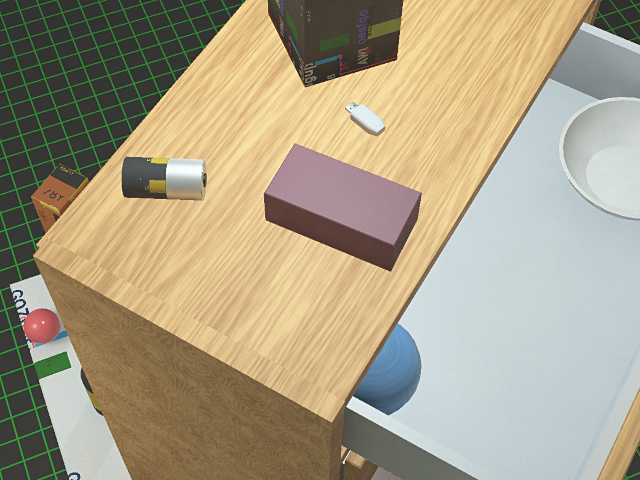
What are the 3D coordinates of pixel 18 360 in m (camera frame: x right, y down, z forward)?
(-0.563, 0.225, 1.958)

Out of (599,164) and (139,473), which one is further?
(139,473)

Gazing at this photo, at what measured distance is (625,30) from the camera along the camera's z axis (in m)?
2.402

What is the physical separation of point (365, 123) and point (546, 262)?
176mm

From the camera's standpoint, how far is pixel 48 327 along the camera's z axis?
1150mm

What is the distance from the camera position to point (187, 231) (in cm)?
65.9

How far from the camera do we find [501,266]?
758 millimetres

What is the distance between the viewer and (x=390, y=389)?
65.0 centimetres

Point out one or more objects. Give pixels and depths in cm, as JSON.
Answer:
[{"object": "plug", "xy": [365, 119], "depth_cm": 69.5}, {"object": "battery", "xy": [164, 178], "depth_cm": 65.1}]

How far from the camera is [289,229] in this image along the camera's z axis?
65.8 centimetres

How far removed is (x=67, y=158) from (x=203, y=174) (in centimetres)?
161.3

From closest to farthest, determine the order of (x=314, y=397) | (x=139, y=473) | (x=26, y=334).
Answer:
(x=314, y=397) → (x=139, y=473) → (x=26, y=334)

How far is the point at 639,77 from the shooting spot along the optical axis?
798mm

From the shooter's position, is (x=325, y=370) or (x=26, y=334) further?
(x=26, y=334)

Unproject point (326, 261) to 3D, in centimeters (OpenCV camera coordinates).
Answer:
(0.4, 1.3, 64.8)

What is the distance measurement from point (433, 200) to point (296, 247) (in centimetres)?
9.4

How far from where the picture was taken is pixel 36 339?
3.781ft

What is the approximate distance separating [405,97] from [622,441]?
267 mm
